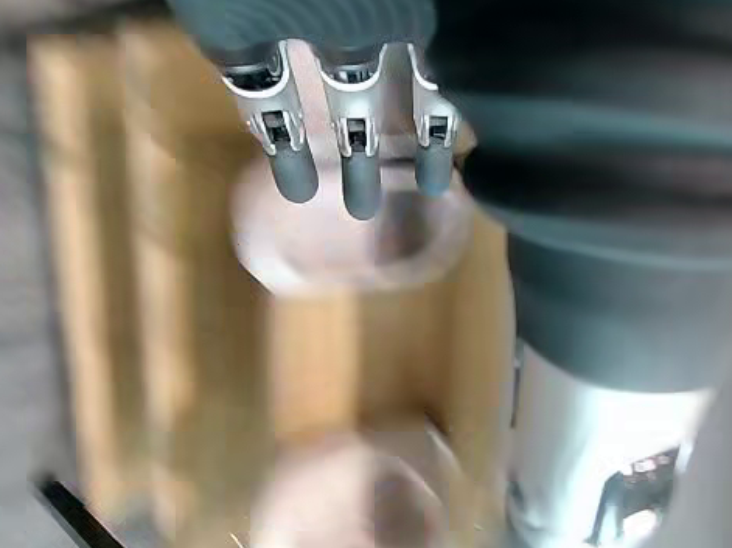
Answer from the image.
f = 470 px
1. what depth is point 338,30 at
7.3 cm
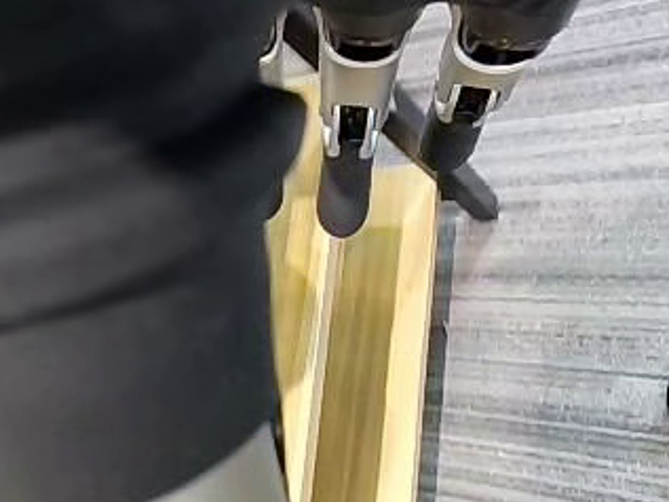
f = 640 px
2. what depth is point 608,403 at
52.9 cm
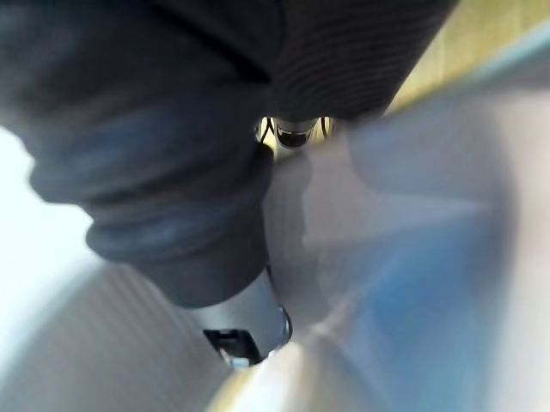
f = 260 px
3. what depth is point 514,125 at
9.0 cm
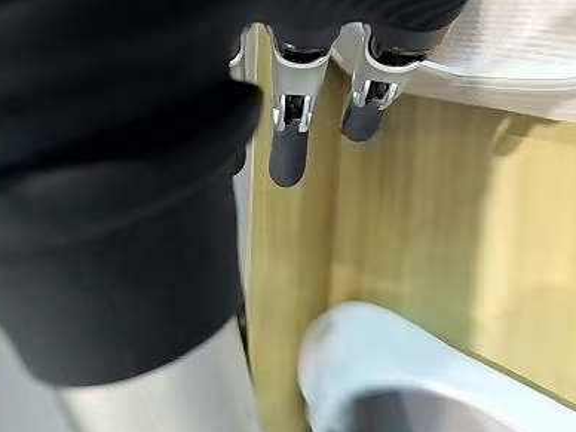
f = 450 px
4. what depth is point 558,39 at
16.8 cm
